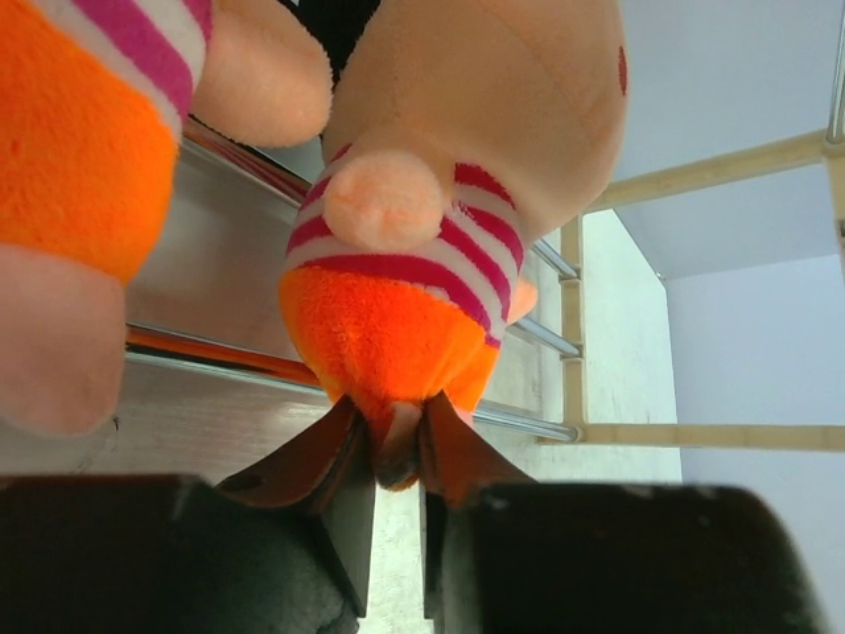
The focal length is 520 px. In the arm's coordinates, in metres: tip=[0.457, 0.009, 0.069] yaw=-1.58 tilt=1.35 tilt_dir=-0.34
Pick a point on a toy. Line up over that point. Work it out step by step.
Toy: at (103, 79)
Spot straight below the gripper: (402, 382)
Offset right in the image ≈ -0.100 m
Offset up in the image ≈ 0.014 m
Image right, in the arm's axes = (cos(yaw), sin(yaw)) = (cos(-1.58), sin(-1.58)) = (-0.009, -1.000)
Image up, in the arm's axes = (-sin(yaw), cos(yaw)) = (1.000, -0.009)
Move = offset right * image right + offset up * image up = -0.100 * (-0.009, -1.000) + 0.014 * (1.000, -0.009) = (0.015, 0.100) m
Goal = tip + move = (0.457, 0.009) + (0.015, 0.100) = (0.472, 0.109) m
Distance to move = sqrt(0.015^2 + 0.100^2) = 0.101 m
Lined up to begin with (within 0.02 m)? 0.101 >= 0.02, so no
